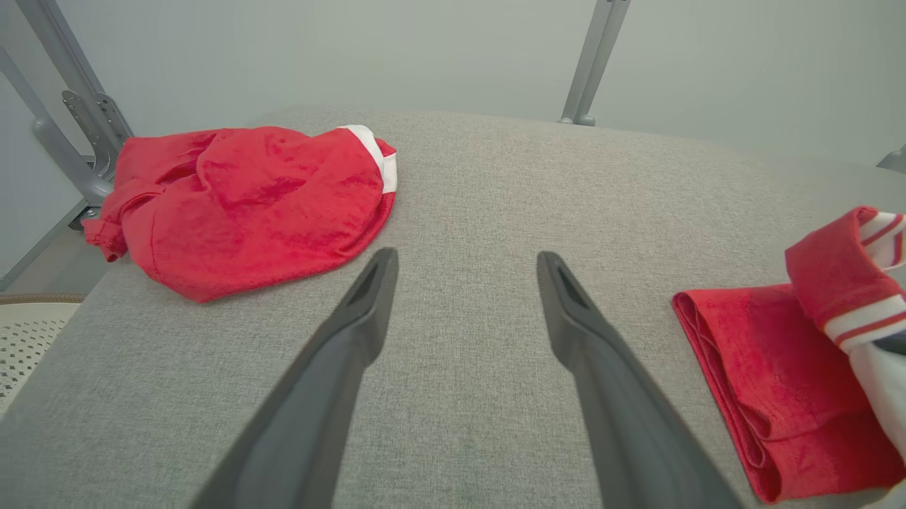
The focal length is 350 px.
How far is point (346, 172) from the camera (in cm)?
26.0
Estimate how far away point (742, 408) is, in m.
0.20
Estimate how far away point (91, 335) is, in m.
0.22
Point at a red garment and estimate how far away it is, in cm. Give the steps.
Pixel: (246, 207)
Endpoints: (85, 227), (394, 197)
Size in pixels = √((394 − 85)² + (227 − 197)²) = 310 px
Physical size ≈ 23.7 cm
Distance = focal length × physical size ÷ size in pixels = 350 × 23.7 ÷ 310 = 26.8 cm
